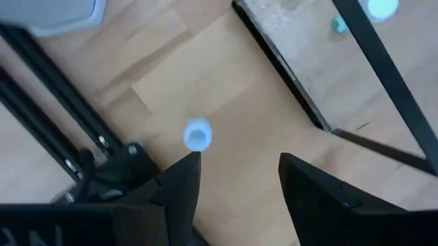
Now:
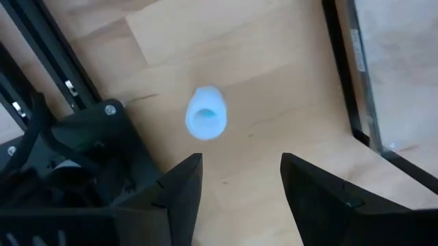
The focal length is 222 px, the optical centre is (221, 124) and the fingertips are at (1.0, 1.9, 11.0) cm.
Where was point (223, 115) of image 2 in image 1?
[209, 132]
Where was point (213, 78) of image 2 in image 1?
[199, 111]
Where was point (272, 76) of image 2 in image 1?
[239, 99]
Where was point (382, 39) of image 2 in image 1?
[300, 56]
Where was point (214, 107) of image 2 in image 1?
[202, 128]
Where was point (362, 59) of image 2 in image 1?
[290, 72]
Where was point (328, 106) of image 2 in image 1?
[287, 109]
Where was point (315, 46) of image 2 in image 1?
[262, 71]
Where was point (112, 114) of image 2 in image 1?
[134, 153]
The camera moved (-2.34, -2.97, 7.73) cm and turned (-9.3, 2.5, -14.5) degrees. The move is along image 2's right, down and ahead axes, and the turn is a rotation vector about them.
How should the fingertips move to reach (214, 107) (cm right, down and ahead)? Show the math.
In image 1: (202, 128)
Lens distortion: small
With the camera's turn undone = (202, 128) rotated by (9.3, -2.5, 14.5) degrees = (196, 86)
Parallax in y = 86 - 107 = -21 px
Pixels from centre = 86 - 124 = -38 px
Depth = (focal length * move down - pixels from centre * move ahead) / parallax = (222 * (-2.97) - (-38) * 7.73) / (-21) = (-659.34 - (-293.74)) / (-21) = -365.6 / (-21) = 17.4 cm
Right of the camera = (x - centre x) * depth / focal length = (214 - 221) * 17.4 / 222 = -0.5 cm
Down from the camera = (y - centre y) * depth / focal length = (107 - 124) * 17.4 / 222 = -1.3 cm
From the fingertips = (right, down, depth) - fingertips = (-0.5, -1.3, 17.4) - (1.0, 1.9, 11.0) = (-1.5, -3.2, 6.4) cm
Between the fingers? no
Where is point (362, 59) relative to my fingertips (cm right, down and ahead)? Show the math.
In image 1: (290, 72)
Lens distortion: small
With the camera's turn undone = (290, 72) rotated by (9.3, -2.5, 14.5) degrees = (298, 52)
Parallax in x = 298 - 362 = -64 px
Pixels from centre = 298 - 221 = 77 px
Depth = (focal length * move right - pixels from centre * move ahead) / parallax = (222 * (-2.34) - 77 * 7.73) / (-64) = (-519.48 - 595.21) / (-64) = -1114.69 / (-64) = 17.4 cm
Right of the camera ≈ 11.2 cm
Down from the camera ≈ -5.2 cm
From the fingertips = (right, down, depth) - fingertips = (11.2, -5.2, 17.4) - (1.0, 1.9, 11.0) = (10.2, -7.1, 6.4) cm
Between the fingers? no
